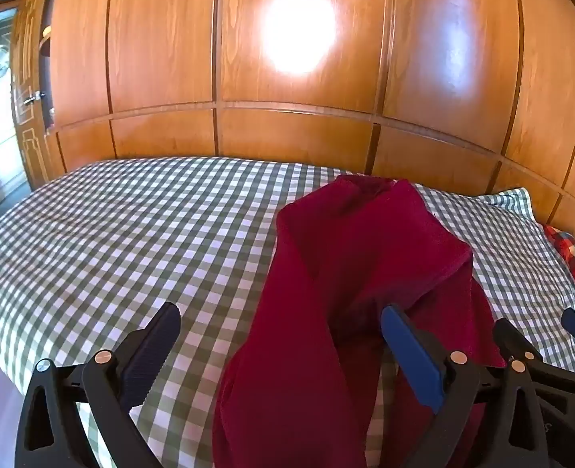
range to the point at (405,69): 0.42 m.
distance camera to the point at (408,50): 0.39 m.
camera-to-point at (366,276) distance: 0.23 m.
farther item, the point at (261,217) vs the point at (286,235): The point at (261,217).
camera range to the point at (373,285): 0.22 m.
